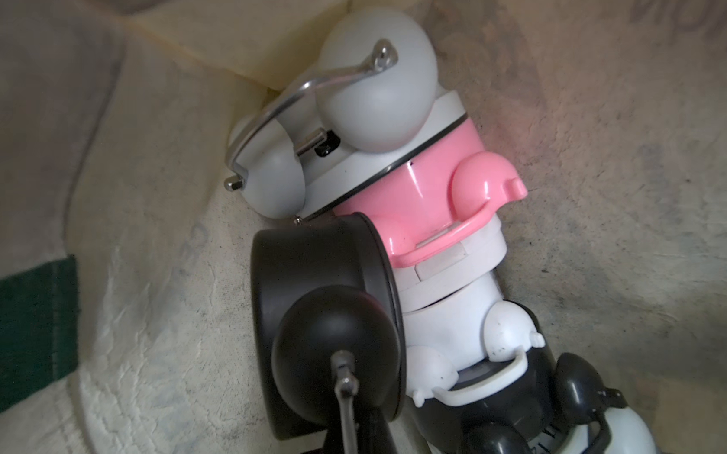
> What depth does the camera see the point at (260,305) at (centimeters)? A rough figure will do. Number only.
10
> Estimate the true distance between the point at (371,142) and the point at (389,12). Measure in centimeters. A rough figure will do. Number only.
4
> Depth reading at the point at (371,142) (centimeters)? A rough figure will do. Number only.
12
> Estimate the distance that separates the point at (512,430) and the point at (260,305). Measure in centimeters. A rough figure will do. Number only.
14
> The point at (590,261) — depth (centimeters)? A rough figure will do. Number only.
18
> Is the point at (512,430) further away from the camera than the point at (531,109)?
no
